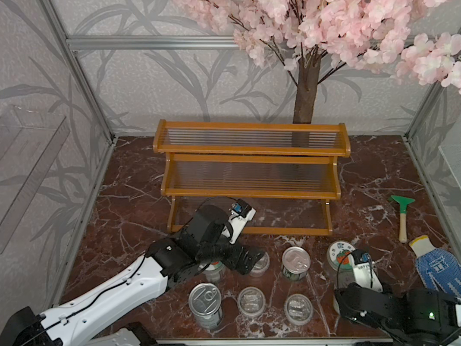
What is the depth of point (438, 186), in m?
1.119
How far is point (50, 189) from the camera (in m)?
0.934
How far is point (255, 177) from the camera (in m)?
1.102
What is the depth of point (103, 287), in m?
0.488
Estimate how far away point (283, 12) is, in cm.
57.1
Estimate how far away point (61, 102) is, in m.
0.983
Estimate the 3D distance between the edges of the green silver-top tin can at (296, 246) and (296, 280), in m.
0.087
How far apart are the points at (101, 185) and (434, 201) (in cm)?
113.9
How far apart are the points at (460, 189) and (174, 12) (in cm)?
91.7
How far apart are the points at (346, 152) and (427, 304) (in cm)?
37.2
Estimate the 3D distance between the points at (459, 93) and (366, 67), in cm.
20.9
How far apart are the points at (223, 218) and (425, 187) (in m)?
0.825
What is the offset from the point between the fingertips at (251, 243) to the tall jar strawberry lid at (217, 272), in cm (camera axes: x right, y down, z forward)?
-8.7, 8.5, 3.4
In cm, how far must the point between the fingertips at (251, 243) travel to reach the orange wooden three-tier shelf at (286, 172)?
39.9
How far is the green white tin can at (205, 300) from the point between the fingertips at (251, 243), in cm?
16.8
